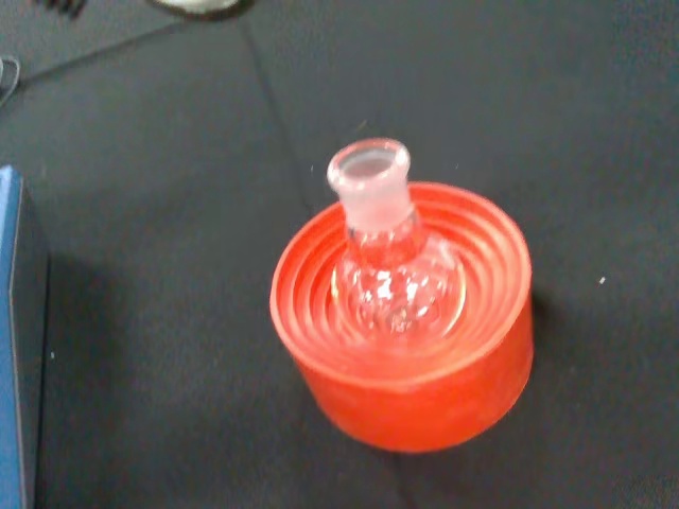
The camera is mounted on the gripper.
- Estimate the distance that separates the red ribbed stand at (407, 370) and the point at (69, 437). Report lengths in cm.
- 16.1 cm
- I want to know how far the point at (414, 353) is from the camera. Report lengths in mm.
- 224 mm
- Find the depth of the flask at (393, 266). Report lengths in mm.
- 228 mm
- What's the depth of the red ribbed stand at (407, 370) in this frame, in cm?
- 21.5 cm
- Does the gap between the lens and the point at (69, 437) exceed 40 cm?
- no
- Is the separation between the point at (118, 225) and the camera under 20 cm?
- no
